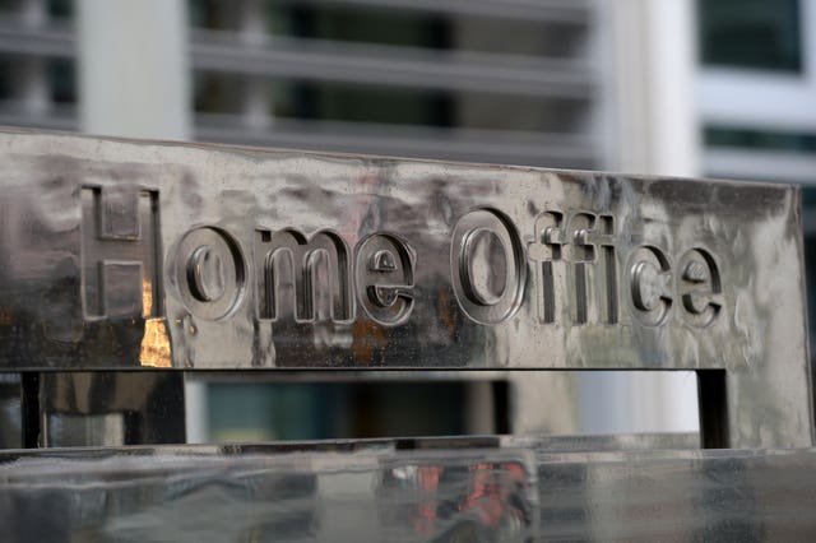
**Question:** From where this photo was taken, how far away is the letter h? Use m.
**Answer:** 2.15 meters

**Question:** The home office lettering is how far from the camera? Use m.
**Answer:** 2.29 meters

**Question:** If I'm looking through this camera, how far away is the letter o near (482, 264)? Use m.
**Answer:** 2.35 meters

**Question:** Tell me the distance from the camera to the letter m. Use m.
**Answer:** 2.25 meters

